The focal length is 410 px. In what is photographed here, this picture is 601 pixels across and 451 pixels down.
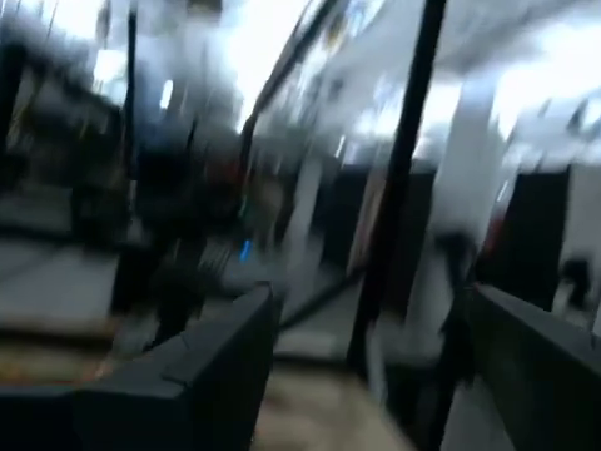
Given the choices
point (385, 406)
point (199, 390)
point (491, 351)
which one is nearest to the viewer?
point (199, 390)

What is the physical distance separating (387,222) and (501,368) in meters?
0.70

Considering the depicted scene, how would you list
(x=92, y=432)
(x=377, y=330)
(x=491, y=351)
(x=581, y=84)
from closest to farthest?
(x=92, y=432) < (x=491, y=351) < (x=377, y=330) < (x=581, y=84)

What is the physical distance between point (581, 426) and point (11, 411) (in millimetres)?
75

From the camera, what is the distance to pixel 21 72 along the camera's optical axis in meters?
1.00

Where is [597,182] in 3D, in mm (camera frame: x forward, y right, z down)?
(1647, 1296, -189)

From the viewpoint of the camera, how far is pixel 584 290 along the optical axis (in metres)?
1.67

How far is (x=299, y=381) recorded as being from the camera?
69.4 centimetres

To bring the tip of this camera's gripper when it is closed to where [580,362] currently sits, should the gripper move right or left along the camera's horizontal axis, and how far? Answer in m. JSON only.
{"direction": "right", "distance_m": 0.024}

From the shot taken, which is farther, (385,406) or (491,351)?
(385,406)

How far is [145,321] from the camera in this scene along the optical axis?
77.7 centimetres

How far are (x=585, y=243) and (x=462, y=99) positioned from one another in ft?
6.83

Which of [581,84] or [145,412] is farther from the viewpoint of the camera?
[581,84]

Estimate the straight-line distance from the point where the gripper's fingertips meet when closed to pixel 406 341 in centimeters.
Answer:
90.0

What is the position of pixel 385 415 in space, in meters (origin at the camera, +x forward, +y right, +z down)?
(0.629, 0.135, 0.301)

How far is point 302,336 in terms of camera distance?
34.41 inches

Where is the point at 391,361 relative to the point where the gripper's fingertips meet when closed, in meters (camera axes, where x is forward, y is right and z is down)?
(0.720, 0.170, 0.263)

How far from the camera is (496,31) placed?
10.370 feet

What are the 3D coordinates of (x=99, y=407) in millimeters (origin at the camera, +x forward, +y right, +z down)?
(42, -20, 18)

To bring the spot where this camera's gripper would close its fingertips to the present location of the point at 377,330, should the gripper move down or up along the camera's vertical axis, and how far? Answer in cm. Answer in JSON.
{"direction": "down", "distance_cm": 18.2}

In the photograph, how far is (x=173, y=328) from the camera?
741mm

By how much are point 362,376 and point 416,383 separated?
160 millimetres

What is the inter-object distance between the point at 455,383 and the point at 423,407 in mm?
86

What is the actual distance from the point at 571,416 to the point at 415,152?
770 millimetres

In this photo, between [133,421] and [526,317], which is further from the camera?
[526,317]

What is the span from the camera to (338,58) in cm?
384.6

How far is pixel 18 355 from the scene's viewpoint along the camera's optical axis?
58.5cm
